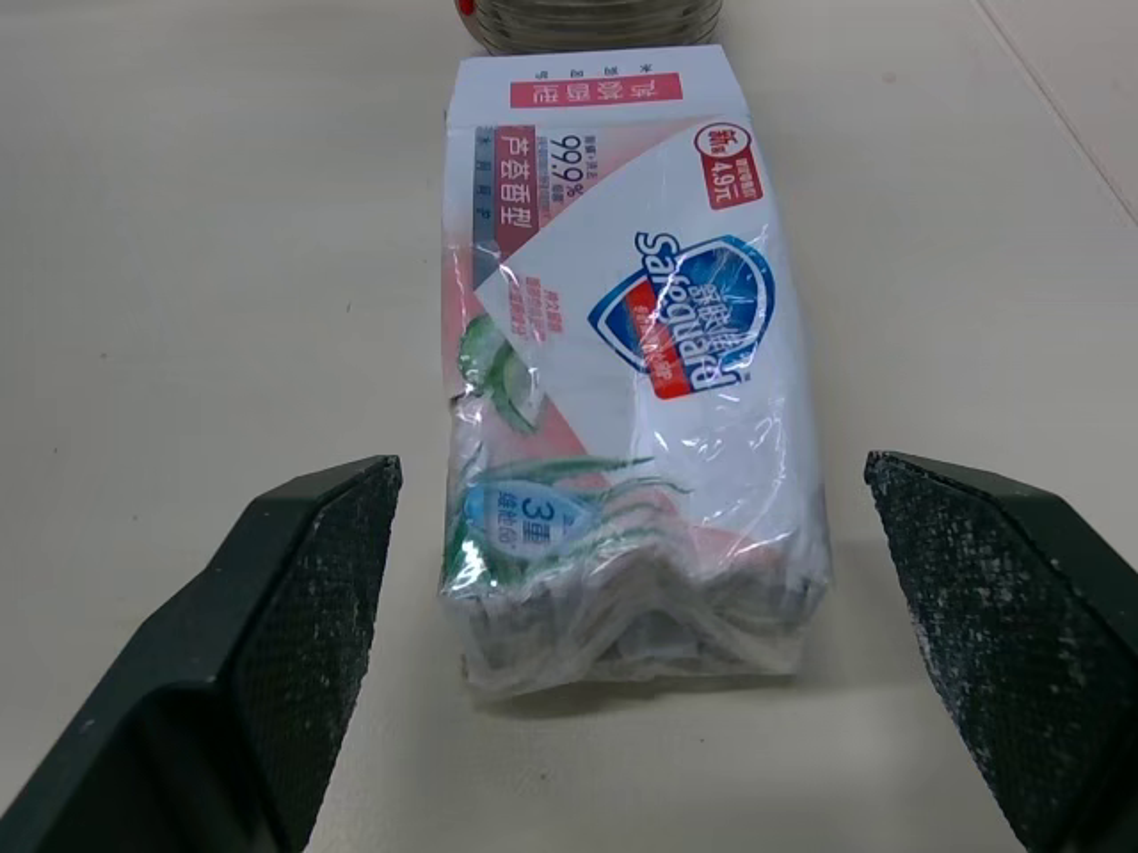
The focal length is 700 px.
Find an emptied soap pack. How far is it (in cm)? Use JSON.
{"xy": [637, 507], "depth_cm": 9.2}
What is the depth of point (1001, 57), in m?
0.207
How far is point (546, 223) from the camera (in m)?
0.121
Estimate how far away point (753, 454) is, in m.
0.096
